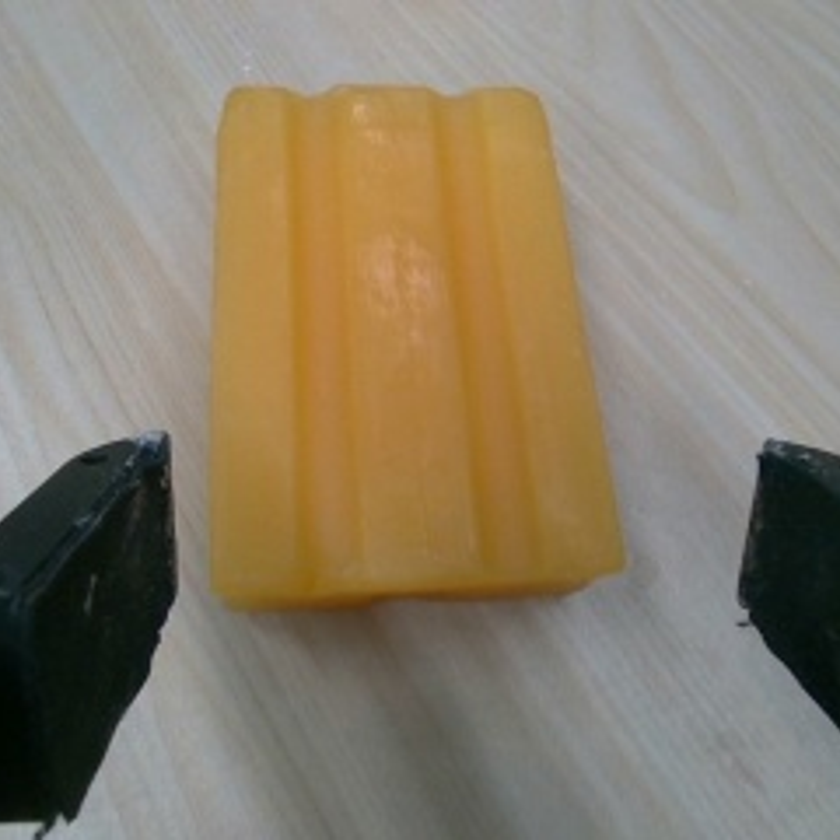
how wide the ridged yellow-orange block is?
roughly 70 millimeters

